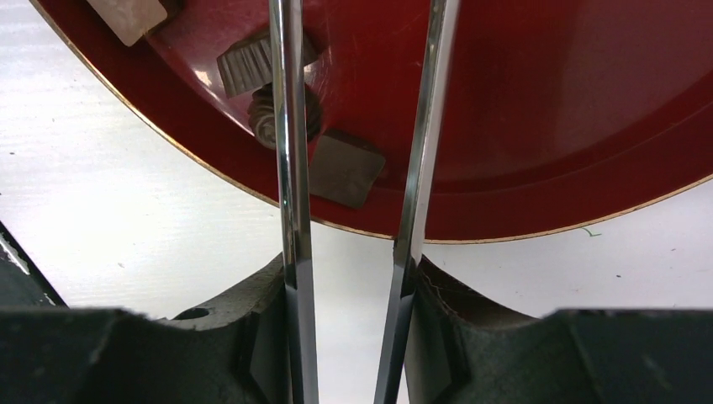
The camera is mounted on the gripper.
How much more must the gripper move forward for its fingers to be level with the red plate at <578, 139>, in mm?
It's 36 mm.
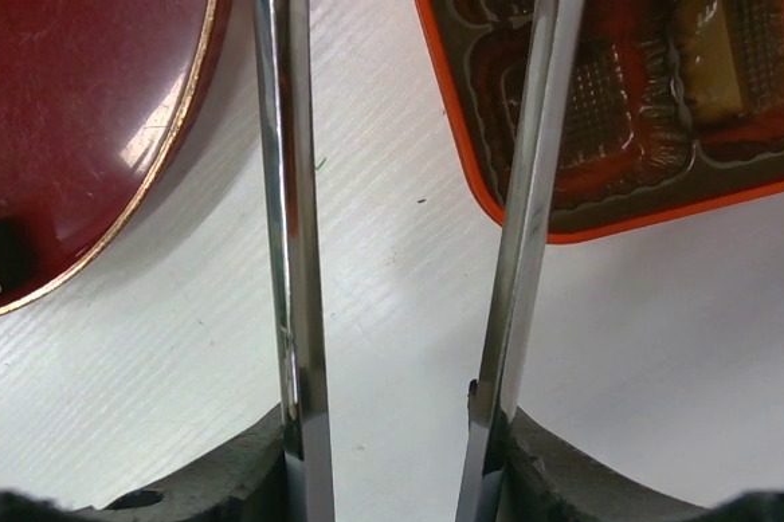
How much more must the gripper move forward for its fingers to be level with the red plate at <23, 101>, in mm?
It's 101 mm.
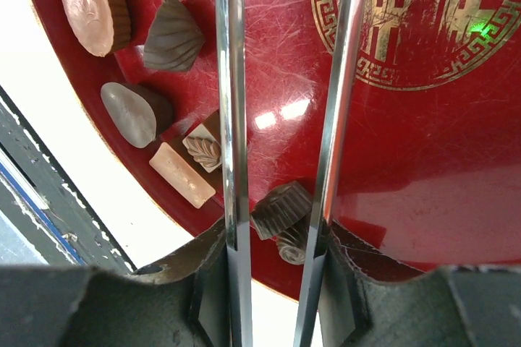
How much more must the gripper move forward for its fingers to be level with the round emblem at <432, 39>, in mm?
It's 23 mm.
